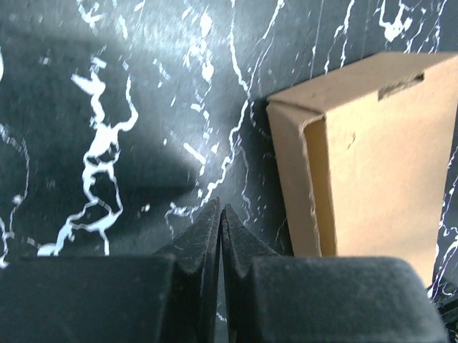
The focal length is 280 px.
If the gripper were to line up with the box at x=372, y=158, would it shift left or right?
right
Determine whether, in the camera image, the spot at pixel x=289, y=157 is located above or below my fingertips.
above
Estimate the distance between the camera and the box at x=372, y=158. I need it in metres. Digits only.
0.142
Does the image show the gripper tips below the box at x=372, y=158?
yes
